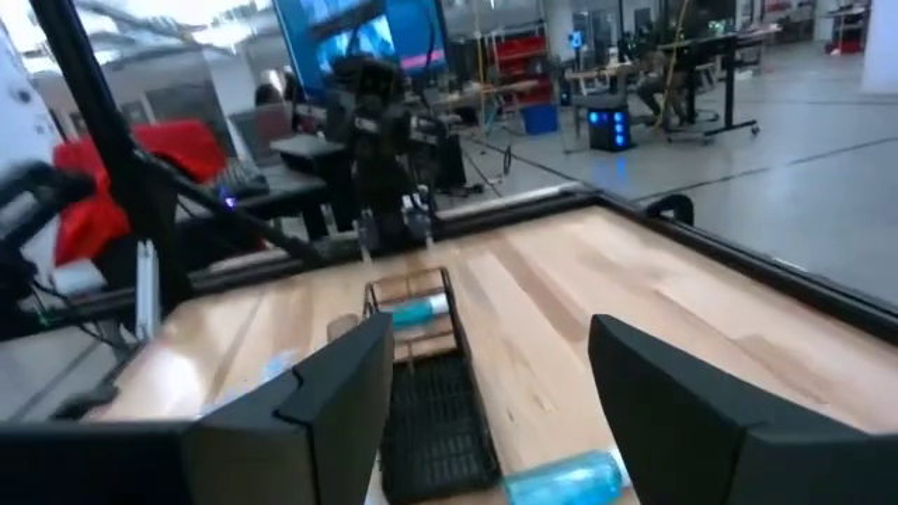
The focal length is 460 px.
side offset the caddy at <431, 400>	Left: 2.6 cm
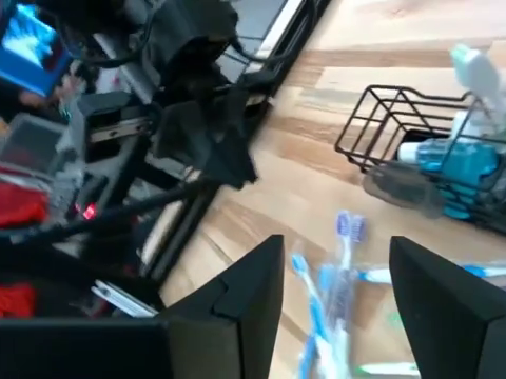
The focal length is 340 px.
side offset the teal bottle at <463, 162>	Right: 11.8 cm
